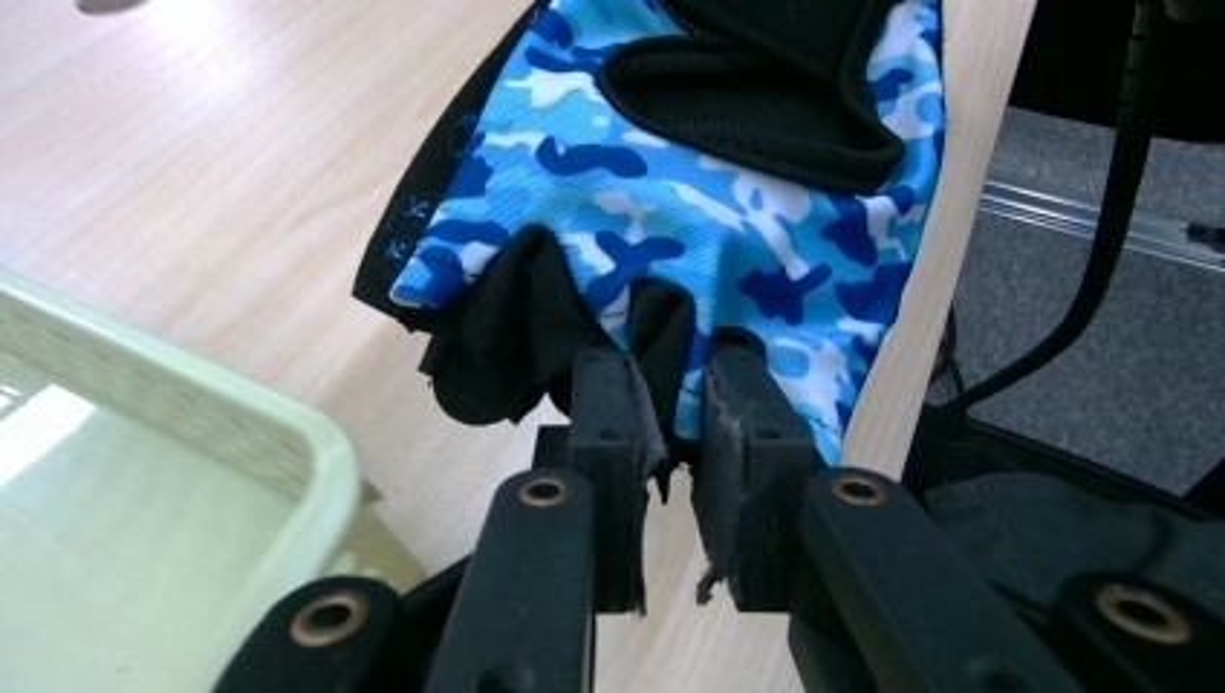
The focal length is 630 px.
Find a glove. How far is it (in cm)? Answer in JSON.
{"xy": [703, 148], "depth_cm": 9.7}
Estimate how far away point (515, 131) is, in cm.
9.9
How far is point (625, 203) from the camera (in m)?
0.10
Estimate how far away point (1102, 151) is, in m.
1.36
